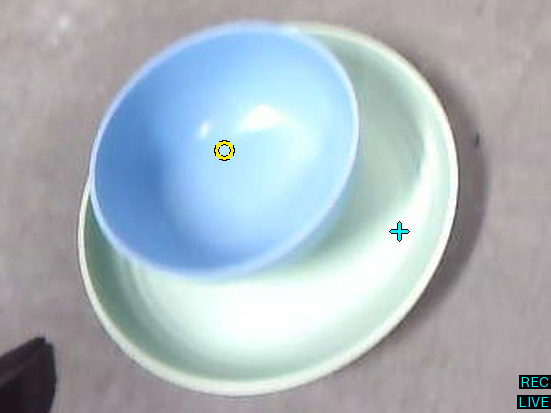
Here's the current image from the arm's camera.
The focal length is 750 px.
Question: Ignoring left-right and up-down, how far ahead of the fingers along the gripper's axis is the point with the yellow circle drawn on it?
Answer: 29.0 cm.

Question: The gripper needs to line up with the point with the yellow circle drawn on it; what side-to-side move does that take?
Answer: 5.8 cm left.

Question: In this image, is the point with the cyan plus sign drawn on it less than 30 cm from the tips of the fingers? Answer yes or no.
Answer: Yes.

